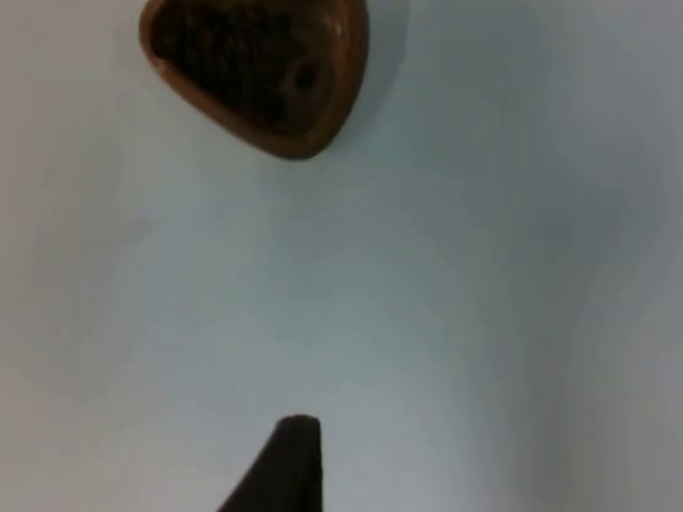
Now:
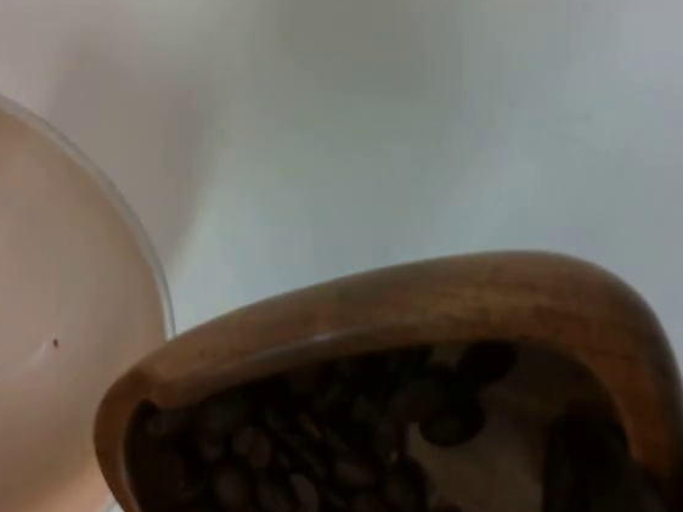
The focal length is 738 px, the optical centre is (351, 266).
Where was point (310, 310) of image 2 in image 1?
moved
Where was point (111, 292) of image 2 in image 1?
out of view
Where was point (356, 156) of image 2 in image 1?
[45, 71]
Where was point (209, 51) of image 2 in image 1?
out of view
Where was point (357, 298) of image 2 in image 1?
moved
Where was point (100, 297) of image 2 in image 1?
out of view
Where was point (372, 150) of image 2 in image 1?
[56, 60]
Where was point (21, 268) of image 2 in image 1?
out of view
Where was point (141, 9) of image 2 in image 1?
out of view
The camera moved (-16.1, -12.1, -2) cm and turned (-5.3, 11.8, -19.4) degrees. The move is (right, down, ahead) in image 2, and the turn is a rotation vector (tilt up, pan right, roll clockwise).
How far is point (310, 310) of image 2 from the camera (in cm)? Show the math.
Match in image 1: it moved, so can't triangulate
Depth by eye ≈ 10.3 cm
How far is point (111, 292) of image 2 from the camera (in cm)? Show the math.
Match in image 1: out of view, so can't triangulate
Depth by eye ≈ 30.8 cm
